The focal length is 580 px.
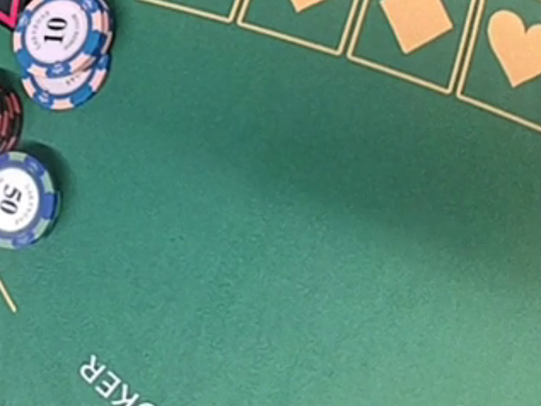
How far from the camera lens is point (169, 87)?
0.224 m

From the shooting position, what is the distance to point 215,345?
0.218m

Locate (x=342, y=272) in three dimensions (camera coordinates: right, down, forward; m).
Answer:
(0.027, 0.026, 0.216)

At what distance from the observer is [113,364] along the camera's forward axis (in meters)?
0.221

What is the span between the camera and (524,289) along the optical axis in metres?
0.210

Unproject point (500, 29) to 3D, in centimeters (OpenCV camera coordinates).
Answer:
(9.4, -6.9, 21.5)

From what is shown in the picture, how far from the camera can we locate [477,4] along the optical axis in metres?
0.217

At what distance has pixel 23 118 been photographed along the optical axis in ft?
0.750

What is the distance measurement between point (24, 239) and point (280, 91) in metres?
0.117

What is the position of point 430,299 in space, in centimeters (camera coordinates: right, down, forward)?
(6.1, 3.6, 21.3)

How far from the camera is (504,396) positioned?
0.685 ft

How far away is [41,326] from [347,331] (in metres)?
0.124

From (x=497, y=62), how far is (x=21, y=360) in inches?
9.12

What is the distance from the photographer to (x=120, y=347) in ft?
0.725

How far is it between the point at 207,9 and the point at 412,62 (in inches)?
3.30

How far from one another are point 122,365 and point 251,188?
0.088 m

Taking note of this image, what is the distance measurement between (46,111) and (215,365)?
4.94 inches

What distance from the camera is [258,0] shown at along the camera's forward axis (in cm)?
22.3
